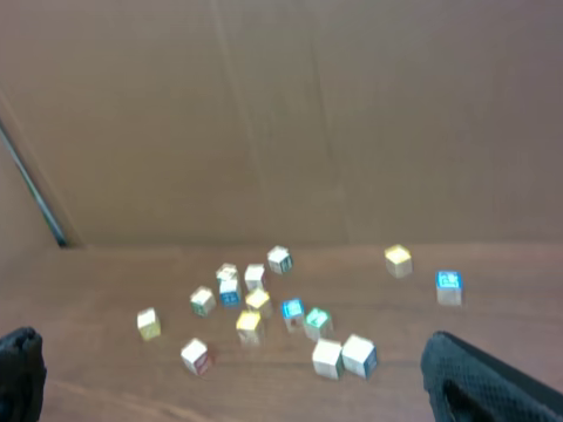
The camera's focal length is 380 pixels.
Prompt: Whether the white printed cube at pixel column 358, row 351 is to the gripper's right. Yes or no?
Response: yes

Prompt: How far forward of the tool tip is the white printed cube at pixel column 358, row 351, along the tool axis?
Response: 11.1 in

